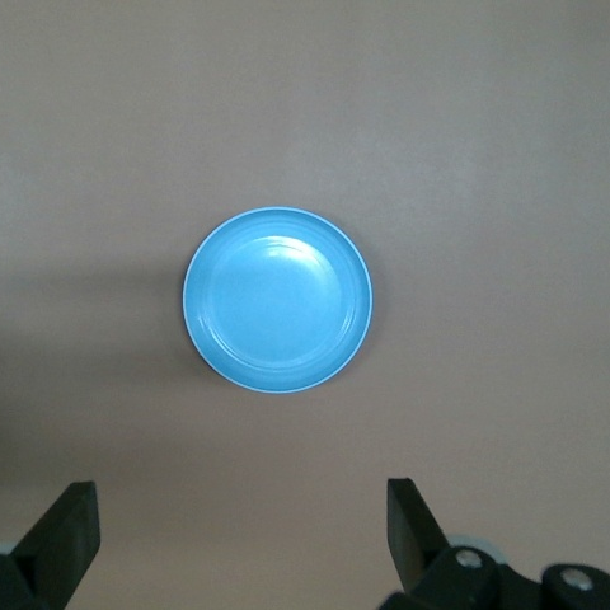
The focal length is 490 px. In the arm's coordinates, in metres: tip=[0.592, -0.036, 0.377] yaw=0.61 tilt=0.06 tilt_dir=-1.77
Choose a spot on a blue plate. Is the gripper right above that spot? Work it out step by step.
Blue plate: pixel (277, 300)
Spot straight below the gripper: (276, 309)
Error right in the image ≈ 0.002 m
Error up in the image ≈ 0.010 m
Image right, in the arm's axes = (cos(yaw), sin(yaw)) = (cos(0.61), sin(0.61)) = (0.820, 0.573)
Image up, in the arm's axes = (-sin(yaw), cos(yaw)) = (-0.573, 0.820)
Move = error right × image right + error up × image up = 0.002 × (0.820, 0.573) + 0.010 × (-0.573, 0.820) = (-0.004, 0.009) m
Target = tip + move = (0.592, -0.036) + (-0.004, 0.009) = (0.588, -0.027) m
Length of the move = √((-0.004)² + 0.009²) = 0.010 m
Lined up (within 0.02 m)? 0.010 < 0.02, so yes
